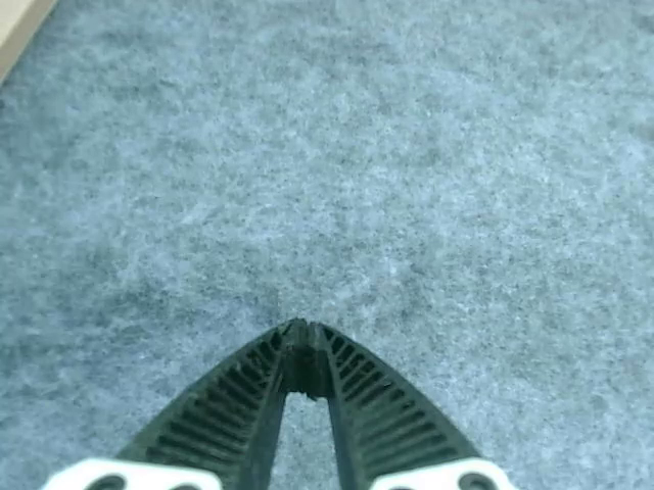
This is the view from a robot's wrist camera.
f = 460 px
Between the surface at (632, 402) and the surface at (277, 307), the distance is 12.7 cm.
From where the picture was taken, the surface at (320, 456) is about 13.6 cm away.
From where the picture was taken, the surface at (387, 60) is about 17.3 cm away.
